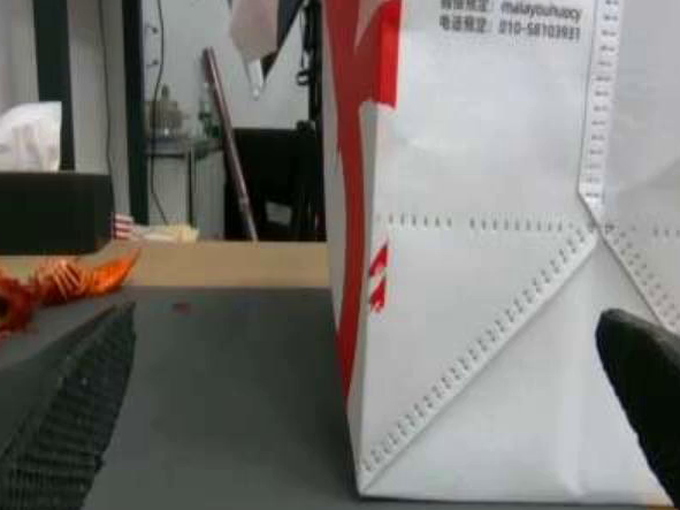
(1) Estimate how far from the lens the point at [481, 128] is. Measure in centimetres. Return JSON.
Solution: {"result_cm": 22.8}
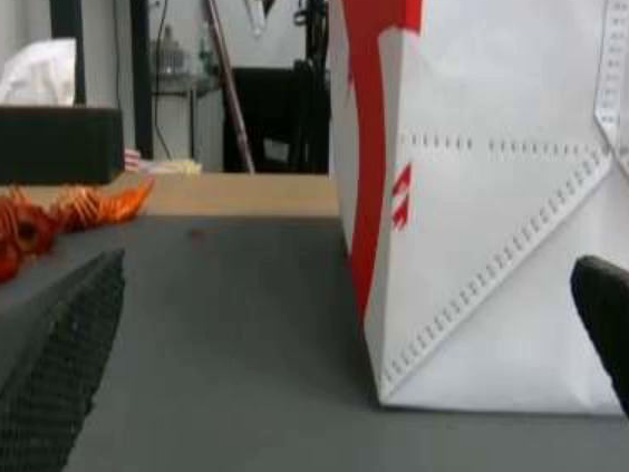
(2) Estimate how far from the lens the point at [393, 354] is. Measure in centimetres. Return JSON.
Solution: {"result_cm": 25.0}
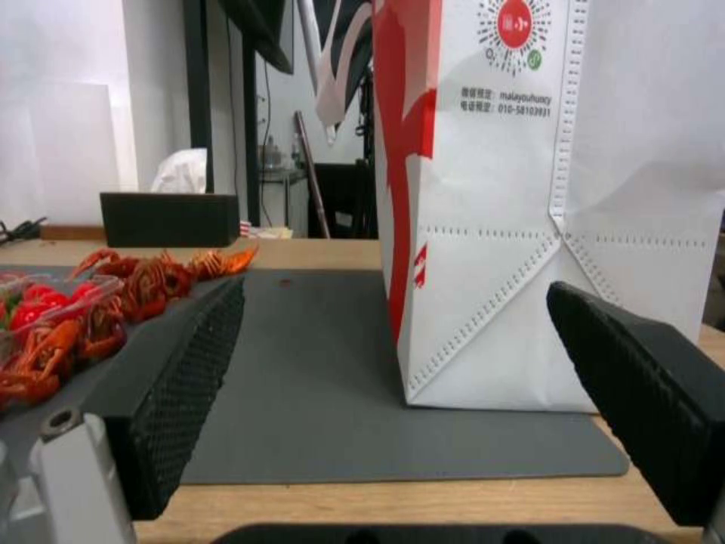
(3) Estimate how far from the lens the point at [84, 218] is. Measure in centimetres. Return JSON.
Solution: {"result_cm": 76.4}
